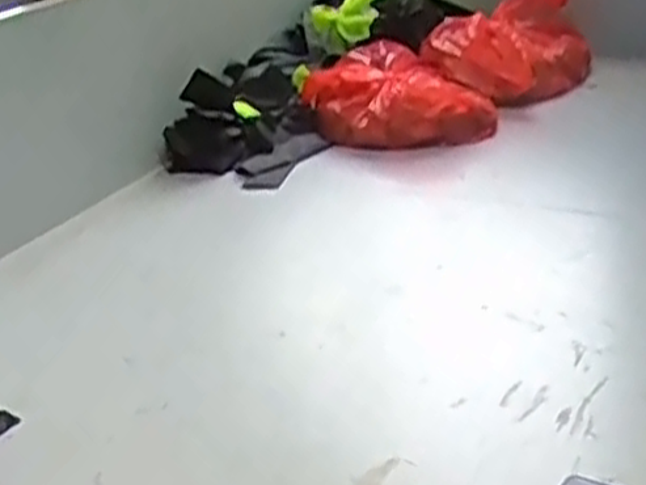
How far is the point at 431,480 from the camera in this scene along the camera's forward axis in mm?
611

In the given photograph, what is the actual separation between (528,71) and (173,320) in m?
0.61

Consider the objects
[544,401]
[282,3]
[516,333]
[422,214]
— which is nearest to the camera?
[544,401]

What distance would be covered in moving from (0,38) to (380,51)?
0.50 metres

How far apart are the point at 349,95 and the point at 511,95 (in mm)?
217

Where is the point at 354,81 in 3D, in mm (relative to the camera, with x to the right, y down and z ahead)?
(41, -207, 1204)

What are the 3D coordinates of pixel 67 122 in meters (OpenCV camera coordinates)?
(-0.340, -0.160, 1.263)

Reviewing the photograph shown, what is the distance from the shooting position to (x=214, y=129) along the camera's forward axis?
117.1 cm

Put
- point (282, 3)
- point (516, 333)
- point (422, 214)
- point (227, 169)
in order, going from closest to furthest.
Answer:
point (516, 333) < point (422, 214) < point (227, 169) < point (282, 3)

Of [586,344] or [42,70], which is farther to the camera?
[42,70]

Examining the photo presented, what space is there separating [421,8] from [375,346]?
0.76m

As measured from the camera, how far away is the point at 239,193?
1124 millimetres

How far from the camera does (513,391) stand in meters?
0.68

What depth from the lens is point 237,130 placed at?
1.20m

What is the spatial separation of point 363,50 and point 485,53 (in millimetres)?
170

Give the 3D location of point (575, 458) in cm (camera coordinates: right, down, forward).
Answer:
(16.9, 14.4, 61.6)

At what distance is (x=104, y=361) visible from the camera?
81.0cm

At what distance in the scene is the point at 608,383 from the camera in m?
0.67

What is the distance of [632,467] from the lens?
0.60 metres

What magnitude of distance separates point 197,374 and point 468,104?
1.821ft

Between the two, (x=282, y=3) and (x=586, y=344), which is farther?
(x=282, y=3)

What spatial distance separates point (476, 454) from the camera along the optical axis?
635mm
